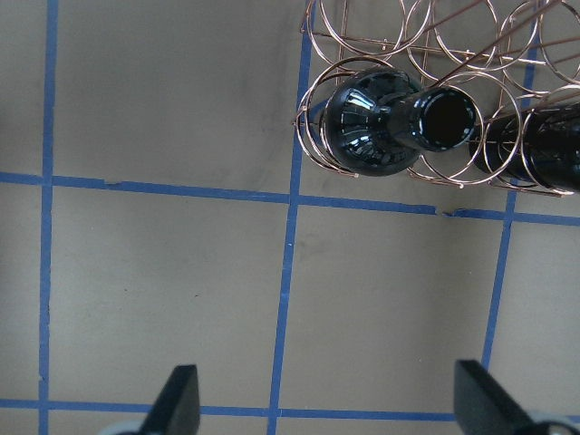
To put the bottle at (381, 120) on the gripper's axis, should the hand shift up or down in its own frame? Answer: up
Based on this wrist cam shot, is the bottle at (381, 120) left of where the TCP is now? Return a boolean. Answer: false
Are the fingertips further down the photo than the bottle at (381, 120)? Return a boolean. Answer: true
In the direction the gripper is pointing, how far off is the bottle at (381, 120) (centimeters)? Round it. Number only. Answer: 9
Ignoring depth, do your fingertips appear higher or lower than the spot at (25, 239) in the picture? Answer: lower
